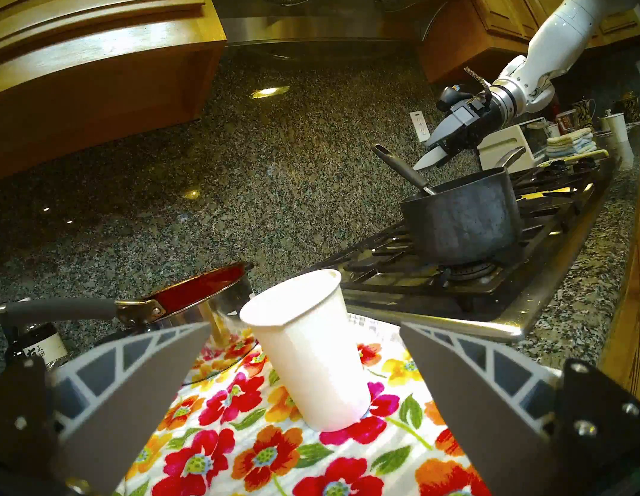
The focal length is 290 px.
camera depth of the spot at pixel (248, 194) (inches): 28
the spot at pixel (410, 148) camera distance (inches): 40
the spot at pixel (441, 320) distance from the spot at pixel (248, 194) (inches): 21
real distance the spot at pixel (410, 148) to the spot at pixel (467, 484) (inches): 40
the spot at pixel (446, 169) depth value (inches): 43
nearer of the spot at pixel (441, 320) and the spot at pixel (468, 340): spot at pixel (468, 340)
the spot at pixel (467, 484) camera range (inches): 5
